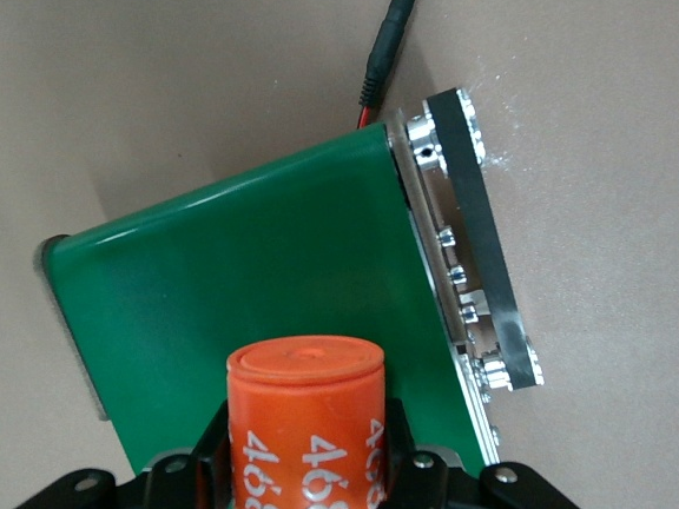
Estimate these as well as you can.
Estimate how far from the lens the spot at (x=98, y=212) is.
[A] 20.2 inches
[B] 5.1 inches
[C] 2.5 inches
[D] 10.1 inches
Answer: D
How far away does the spot at (x=487, y=335) sit from the point where this was shot?
[A] 7.4 inches
[B] 3.5 inches
[C] 5.0 inches
Answer: A
How far from the camera would you say the spot at (x=445, y=205) is?
[A] 3.9 inches
[B] 6.8 inches
Answer: B
